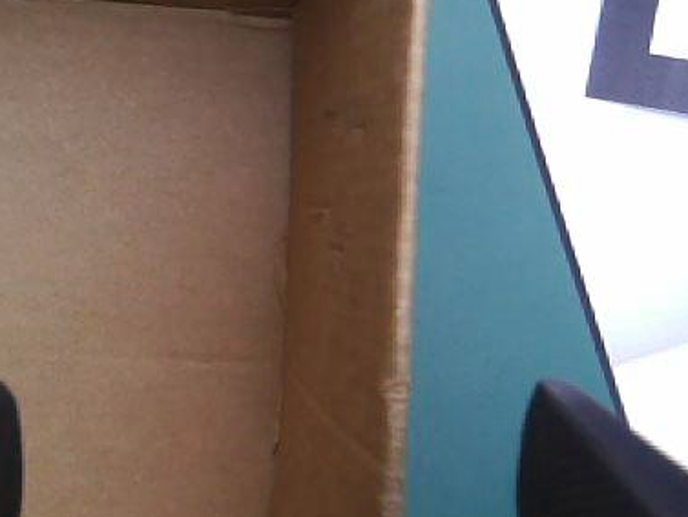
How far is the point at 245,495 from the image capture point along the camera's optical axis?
0.784 feet

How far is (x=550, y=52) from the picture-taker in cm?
33.5

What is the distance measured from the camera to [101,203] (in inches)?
9.18

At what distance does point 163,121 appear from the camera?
0.774 feet

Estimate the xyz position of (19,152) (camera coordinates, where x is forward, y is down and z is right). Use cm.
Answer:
(23.0, -2.8, -8.5)

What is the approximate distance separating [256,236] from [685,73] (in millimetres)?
190

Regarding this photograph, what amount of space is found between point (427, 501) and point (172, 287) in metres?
0.090

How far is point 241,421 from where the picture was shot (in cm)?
23.9

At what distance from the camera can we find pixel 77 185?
232 mm

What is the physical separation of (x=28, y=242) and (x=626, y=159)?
0.710 ft

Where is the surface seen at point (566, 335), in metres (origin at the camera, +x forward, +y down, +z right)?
(0.257, 0.021, 0.061)

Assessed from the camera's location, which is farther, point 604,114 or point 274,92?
point 604,114

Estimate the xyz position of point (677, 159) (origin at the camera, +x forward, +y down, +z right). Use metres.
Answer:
(0.341, -0.036, 0.120)

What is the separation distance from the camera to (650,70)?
340 millimetres

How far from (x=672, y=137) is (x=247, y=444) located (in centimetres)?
20.0

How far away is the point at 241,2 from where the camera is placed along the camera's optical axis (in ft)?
0.767

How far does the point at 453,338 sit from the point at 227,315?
6.3 centimetres

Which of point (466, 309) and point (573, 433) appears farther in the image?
point (466, 309)

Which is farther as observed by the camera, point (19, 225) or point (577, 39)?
point (577, 39)

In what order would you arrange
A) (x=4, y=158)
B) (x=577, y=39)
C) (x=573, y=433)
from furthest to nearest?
(x=577, y=39), (x=4, y=158), (x=573, y=433)

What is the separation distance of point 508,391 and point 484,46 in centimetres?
9.6

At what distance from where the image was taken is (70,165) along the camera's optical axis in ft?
0.761

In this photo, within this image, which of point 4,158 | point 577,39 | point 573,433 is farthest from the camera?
point 577,39
